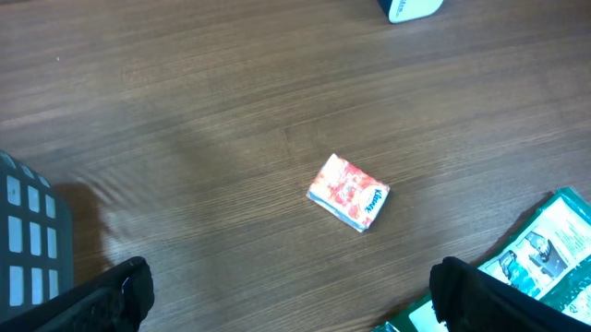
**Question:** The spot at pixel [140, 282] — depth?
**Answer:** Estimated at 9.0 cm.

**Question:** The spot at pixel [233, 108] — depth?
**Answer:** Estimated at 37.1 cm.

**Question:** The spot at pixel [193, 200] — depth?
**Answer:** Estimated at 32.8 cm.

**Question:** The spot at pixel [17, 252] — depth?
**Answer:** Estimated at 22.1 cm.

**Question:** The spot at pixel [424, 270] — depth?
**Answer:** Estimated at 31.8 cm.

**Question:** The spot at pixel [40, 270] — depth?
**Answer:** Estimated at 24.2 cm.

